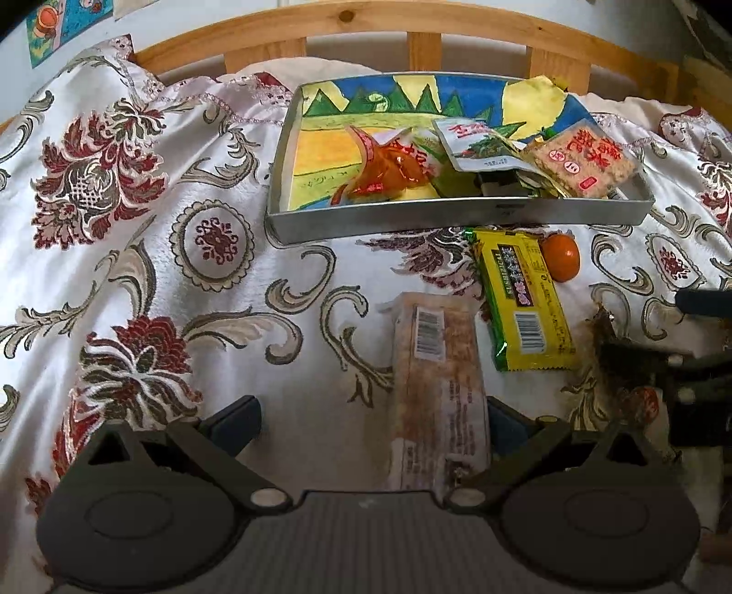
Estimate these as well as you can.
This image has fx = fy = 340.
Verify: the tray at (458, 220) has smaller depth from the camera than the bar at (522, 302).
No.
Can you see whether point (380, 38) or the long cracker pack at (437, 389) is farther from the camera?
Point (380, 38).
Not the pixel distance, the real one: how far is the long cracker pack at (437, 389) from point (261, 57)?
19.1 in.
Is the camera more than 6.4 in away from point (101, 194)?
Yes.
